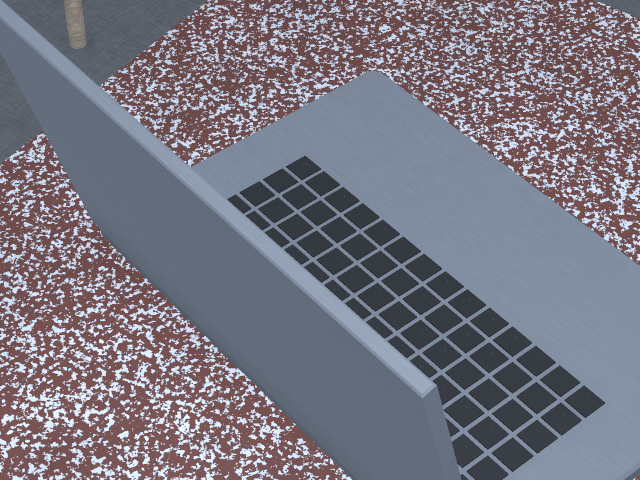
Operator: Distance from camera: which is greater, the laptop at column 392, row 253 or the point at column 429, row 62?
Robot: The point at column 429, row 62.
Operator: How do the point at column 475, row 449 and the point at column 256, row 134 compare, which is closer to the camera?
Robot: The point at column 475, row 449.
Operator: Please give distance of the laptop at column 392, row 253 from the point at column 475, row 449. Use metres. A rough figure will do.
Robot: Around 0.15 metres.
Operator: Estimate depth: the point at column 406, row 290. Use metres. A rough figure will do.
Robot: Around 0.91 metres.
